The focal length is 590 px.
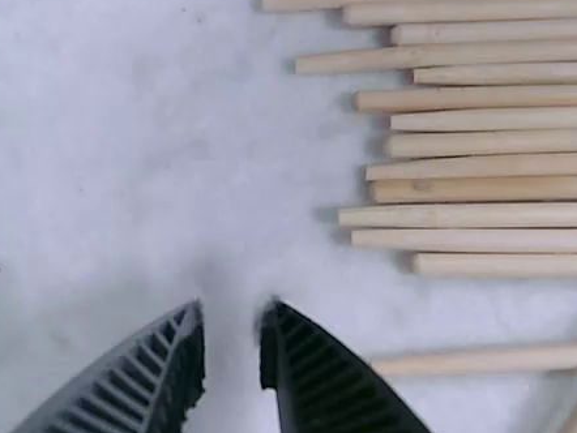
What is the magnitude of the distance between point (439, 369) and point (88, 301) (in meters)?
0.078

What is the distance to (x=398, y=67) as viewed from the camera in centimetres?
13.6

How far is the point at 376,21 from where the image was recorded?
0.446 ft

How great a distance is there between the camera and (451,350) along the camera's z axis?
0.135 metres

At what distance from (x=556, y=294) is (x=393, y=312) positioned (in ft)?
0.116

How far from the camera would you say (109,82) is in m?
0.134

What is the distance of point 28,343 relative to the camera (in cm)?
13.0

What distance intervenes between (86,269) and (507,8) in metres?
0.111

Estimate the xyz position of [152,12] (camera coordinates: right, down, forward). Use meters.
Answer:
(-0.032, -0.048, 0.136)

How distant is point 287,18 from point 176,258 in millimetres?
61

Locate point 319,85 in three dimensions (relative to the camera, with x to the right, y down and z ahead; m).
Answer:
(0.007, -0.030, 0.137)

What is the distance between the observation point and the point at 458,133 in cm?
13.5

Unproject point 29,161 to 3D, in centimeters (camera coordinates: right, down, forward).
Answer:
(-6.0, -1.3, 13.2)

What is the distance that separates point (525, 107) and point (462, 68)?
0.053ft

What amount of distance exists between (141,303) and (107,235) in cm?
1.7

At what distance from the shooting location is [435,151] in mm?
129

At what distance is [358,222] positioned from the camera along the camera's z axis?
0.429ft

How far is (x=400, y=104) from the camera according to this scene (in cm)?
13.5
